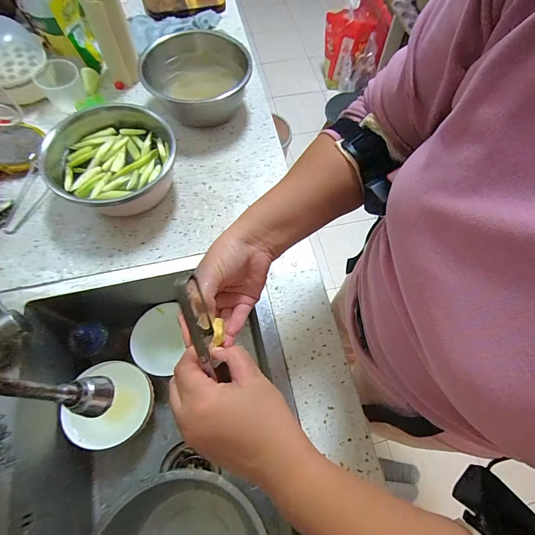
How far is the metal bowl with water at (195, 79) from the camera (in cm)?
65.3
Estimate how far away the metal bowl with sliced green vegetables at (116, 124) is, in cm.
56.6
